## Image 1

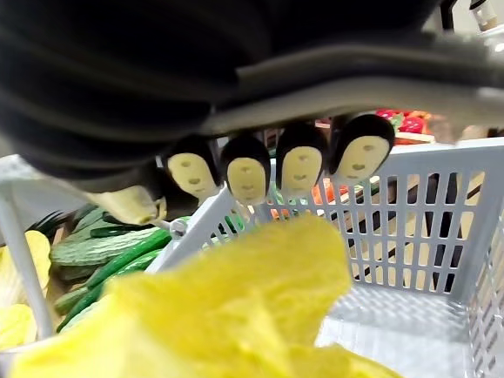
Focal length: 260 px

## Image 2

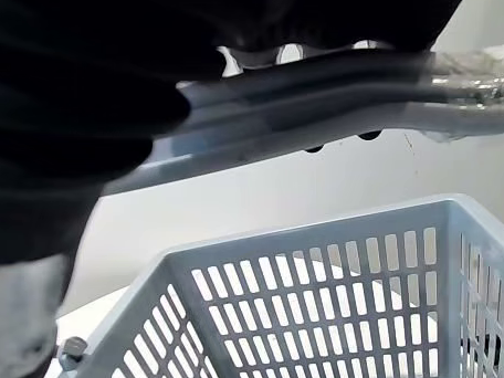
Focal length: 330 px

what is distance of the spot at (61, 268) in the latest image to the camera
Roughly 0.080 m.
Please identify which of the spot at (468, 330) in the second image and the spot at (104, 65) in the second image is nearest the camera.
Going with the spot at (104, 65) in the second image.
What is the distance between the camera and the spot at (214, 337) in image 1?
It's 0.094 m away.
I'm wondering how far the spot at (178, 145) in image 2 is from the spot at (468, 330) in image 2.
Straight line: 0.273 m.
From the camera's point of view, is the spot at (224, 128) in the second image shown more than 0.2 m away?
nope
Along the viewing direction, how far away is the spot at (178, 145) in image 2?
The spot at (178, 145) in image 2 sits about 0.080 m away.
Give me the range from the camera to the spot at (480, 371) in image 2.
Maybe 0.233 m.
